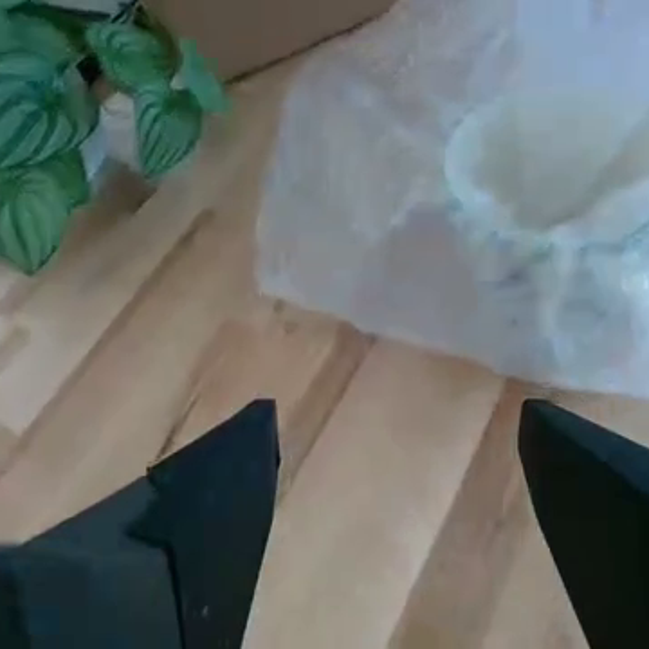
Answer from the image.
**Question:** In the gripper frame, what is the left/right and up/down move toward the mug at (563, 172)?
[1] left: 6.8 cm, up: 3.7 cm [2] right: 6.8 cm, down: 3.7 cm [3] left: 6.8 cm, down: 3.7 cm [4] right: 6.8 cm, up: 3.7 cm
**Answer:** 4

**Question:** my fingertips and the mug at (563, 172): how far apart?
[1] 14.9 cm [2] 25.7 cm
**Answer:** 1

